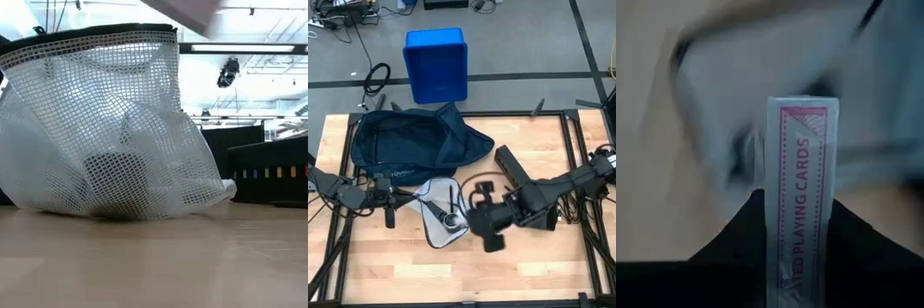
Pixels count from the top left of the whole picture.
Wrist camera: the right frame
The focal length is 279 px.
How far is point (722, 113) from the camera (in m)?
0.34
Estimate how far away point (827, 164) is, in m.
0.08
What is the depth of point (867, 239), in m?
0.07
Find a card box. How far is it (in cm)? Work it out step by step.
Location: (798, 185)
Edges: (765, 200), (832, 204)
Span in pixels = √((832 − 765)² + (204 − 200)²) = 67 px
Physical span ≈ 1.9 cm
Depth = focal length × physical span / span in pixels = 279 × 1.9 / 67 = 7.9 cm
